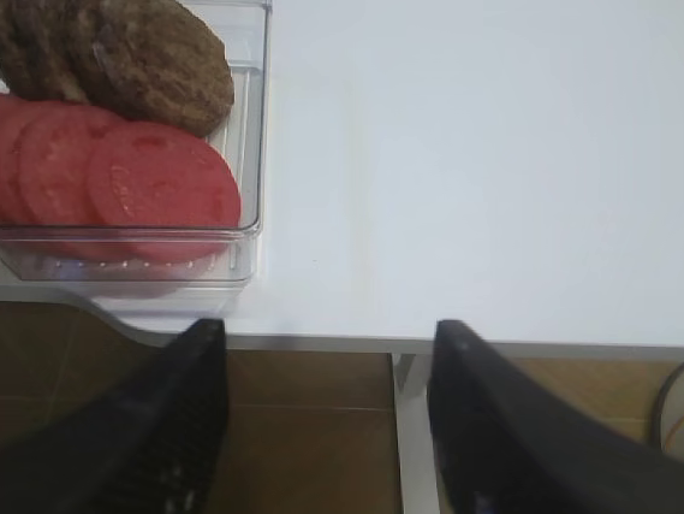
**Using depth, how far is the spot at 535,429 from the tomato at 90,169? No need to be exact. Spell it out.**
Twenty-five centimetres.

**Work out how far the tomato at 90,169 is from the camera's viewpoint. No need to be exact. Spell it out.**
Twenty-seven centimetres.

**Estimate, in the real 3D scene, the distance from the spot at 116,489 to the spot at 385,314. No need to be exact. Spell it out.**
Twenty-four centimetres.

**Is the camera closer to the spot at 385,314 than to the spot at 263,98? (yes/no)**
Yes.

**In terms of distance to the camera, which is greater: the spot at 613,385 or the spot at 34,212?**
The spot at 613,385.

